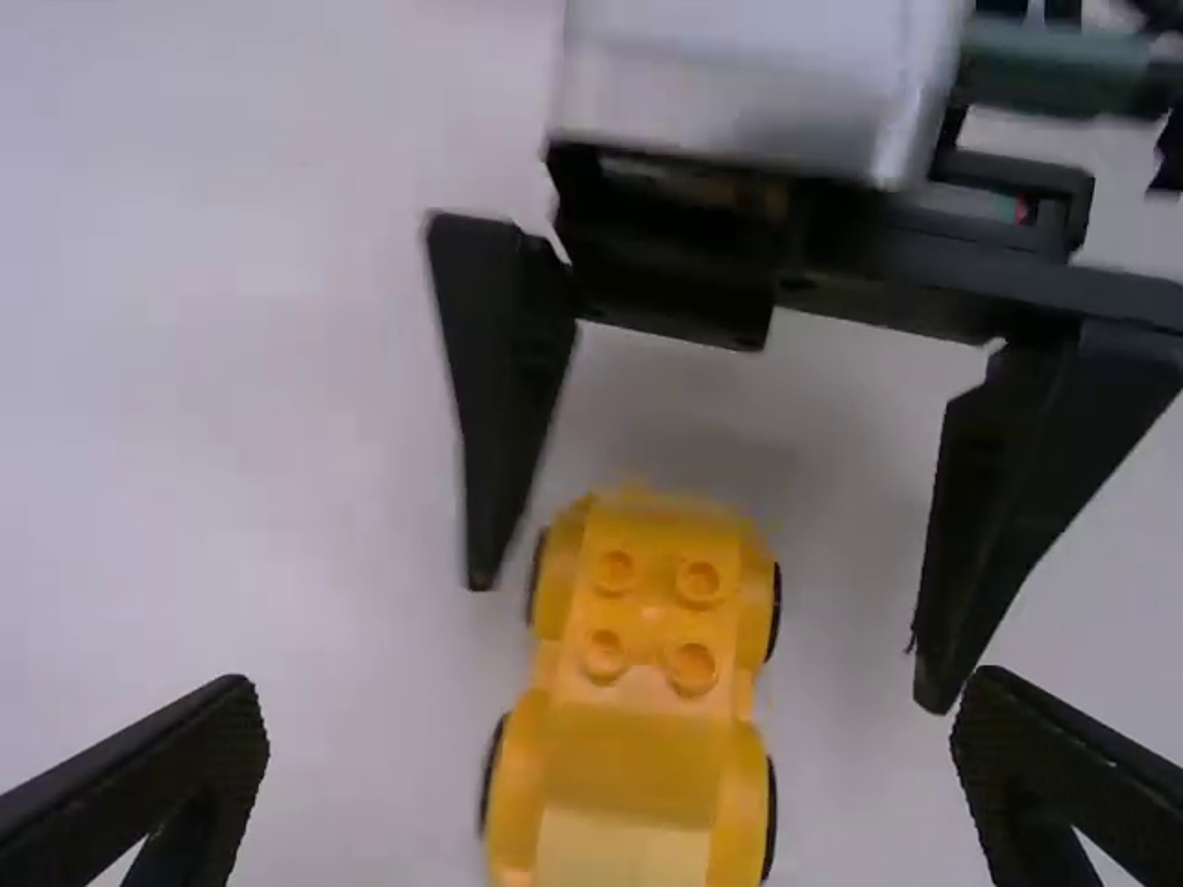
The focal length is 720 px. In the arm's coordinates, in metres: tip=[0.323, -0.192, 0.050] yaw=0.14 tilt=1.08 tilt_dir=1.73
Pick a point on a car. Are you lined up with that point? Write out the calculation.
Car: at (633, 741)
Where the gripper would land if lowered vertically: (620, 784)
Error right in the image: about 0.003 m
Error up in the image: about 0.007 m
Image right, in the arm's axes = (cos(yaw), sin(yaw)) = (cos(0.14), sin(0.14)) = (0.990, 0.140)
Image up, in the arm's axes = (-sin(yaw), cos(yaw)) = (-0.140, 0.990)
Move = error right * image right + error up * image up = 0.003 * (0.990, 0.140) + 0.007 * (-0.140, 0.990) = (0.002, 0.007) m
Target = tip + move = (0.323, -0.192) + (0.002, 0.007) = (0.325, -0.185) m
Length of the move = sqrt(0.002^2 + 0.007^2) = 0.007 m
Lined up (within 0.02 m)? 0.007 < 0.02, so yes
